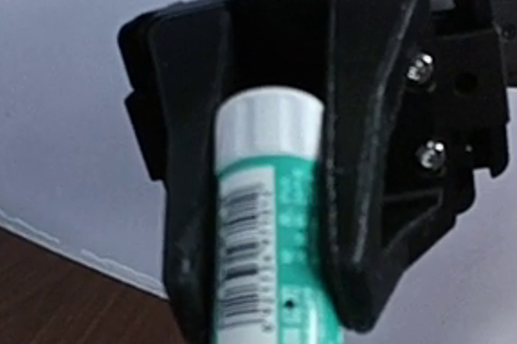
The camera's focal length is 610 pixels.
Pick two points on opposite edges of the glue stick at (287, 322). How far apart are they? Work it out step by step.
Real size ~ 1.7 cm
Edges: (215, 322), (337, 322)
Apparent size = 337 - 215 = 122 px
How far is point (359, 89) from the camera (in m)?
0.103
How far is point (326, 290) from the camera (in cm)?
8.4
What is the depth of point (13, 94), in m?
0.700
